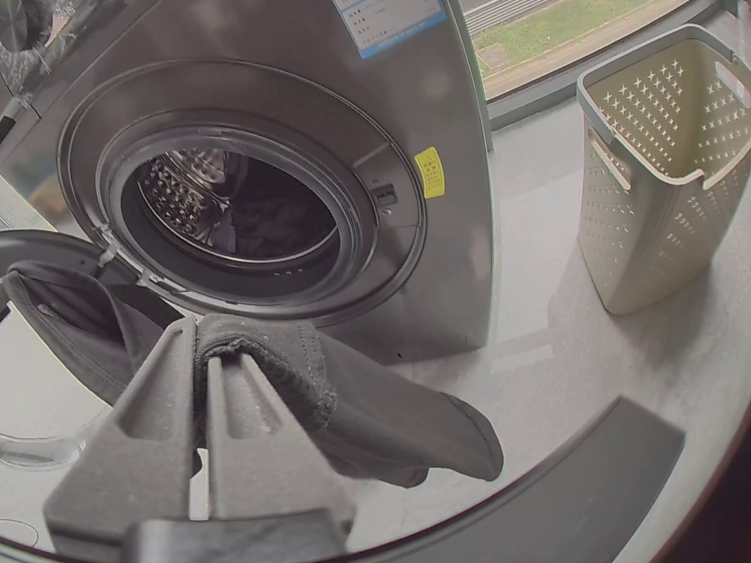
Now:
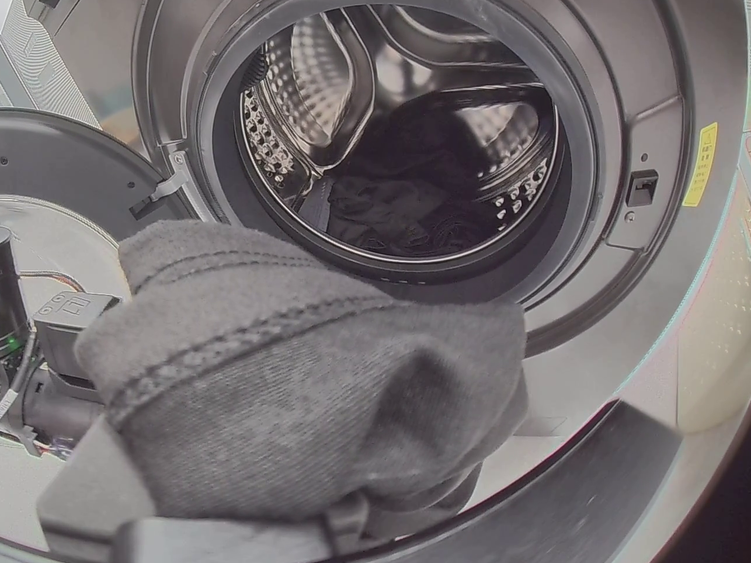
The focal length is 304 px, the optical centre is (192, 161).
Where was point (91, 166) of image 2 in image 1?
[53, 257]
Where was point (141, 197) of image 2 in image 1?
[92, 268]
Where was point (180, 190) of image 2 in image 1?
[116, 255]
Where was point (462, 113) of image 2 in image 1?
hidden
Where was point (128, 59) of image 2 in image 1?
[58, 182]
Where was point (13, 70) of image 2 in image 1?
out of view
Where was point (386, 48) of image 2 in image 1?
hidden
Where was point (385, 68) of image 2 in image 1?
hidden
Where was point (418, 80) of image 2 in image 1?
hidden
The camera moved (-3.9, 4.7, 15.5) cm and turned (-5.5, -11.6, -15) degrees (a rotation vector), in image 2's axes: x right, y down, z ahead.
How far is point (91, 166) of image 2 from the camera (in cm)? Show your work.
Same point in image 1: (53, 257)
Lens distortion: too large to triangulate
Depth ≈ 28.4 cm
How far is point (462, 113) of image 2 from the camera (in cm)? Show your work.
Same point in image 1: hidden, so can't triangulate
Depth ≈ 33.8 cm
